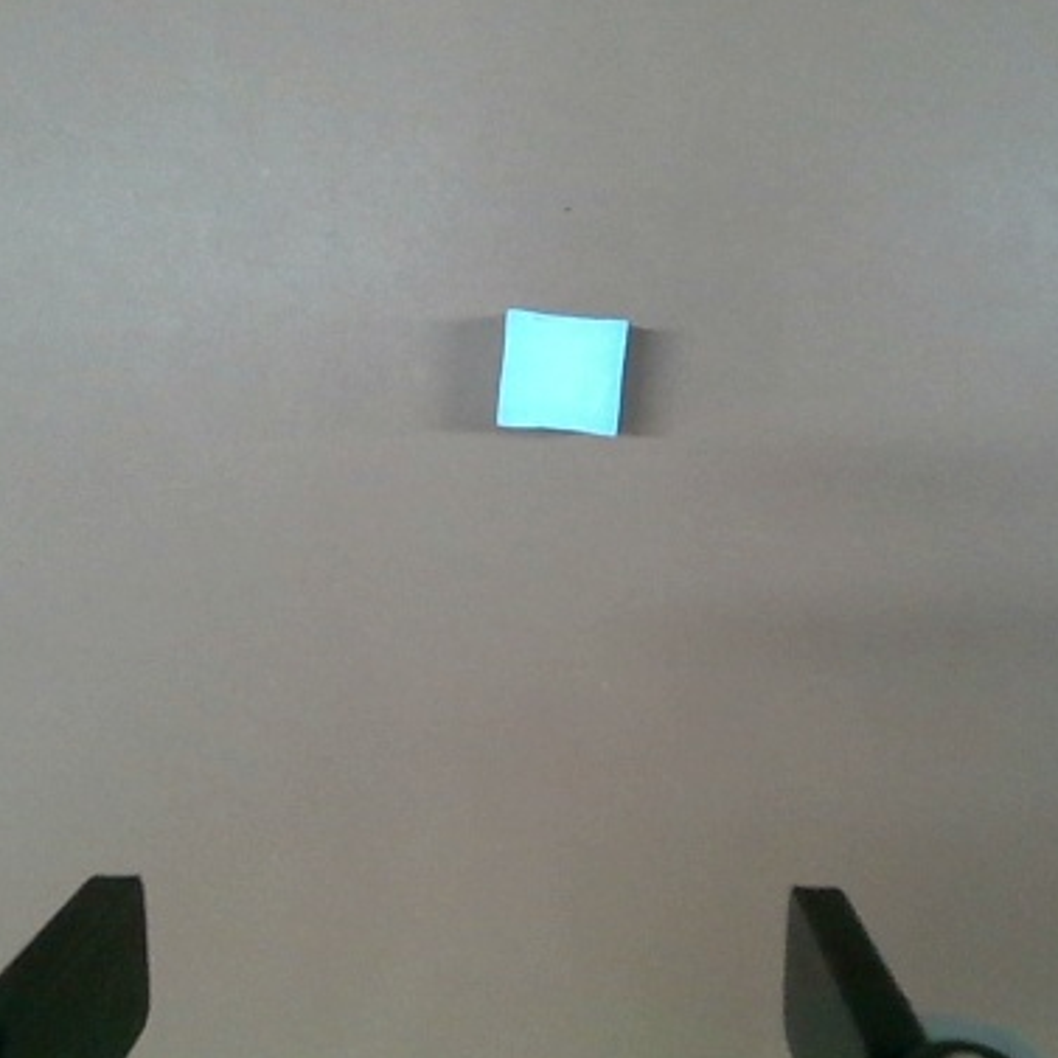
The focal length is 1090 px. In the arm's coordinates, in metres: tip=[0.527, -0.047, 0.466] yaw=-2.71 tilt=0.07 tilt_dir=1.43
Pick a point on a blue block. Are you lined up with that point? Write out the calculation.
Blue block: at (562, 363)
Where the gripper would land: (549, 528)
Gap right in the image ≈ 0.009 m
Gap up in the image ≈ 0.092 m
Image right, in the arm's axes = (cos(yaw), sin(yaw)) = (cos(-2.71), sin(-2.71)) = (-0.908, -0.418)
Image up, in the arm's axes = (-sin(yaw), cos(yaw)) = (0.418, -0.908)
Move = gap right × image right + gap up × image up = 0.009 × (-0.908, -0.418) + 0.092 × (0.418, -0.908) = (0.030, -0.087) m
New position = tip + move = (0.527, -0.047) + (0.030, -0.087) = (0.557, -0.134) m
Distance to move = √(0.030² + (-0.087)²) = 0.092 m
Lined up (within 0.02 m)? 0.092 ≥ 0.02, so no
